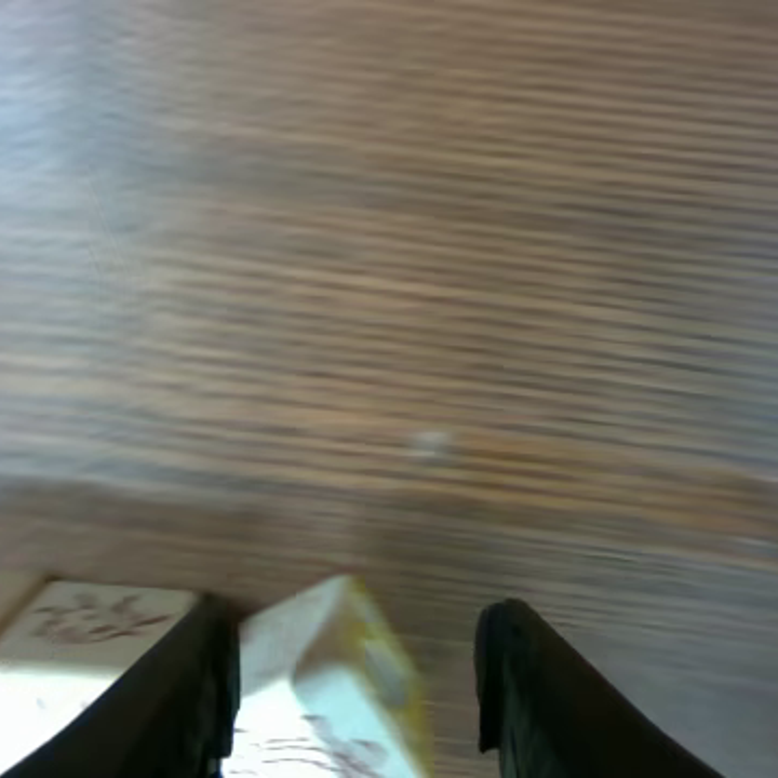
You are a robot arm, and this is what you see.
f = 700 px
Relative to my gripper, is the pale wooden cube located at (89, 625) on the left or the right?
left
how far ahead of the gripper tips is the pale wooden cube located at (89, 625) along its axis
Measure in mm.
about 23mm
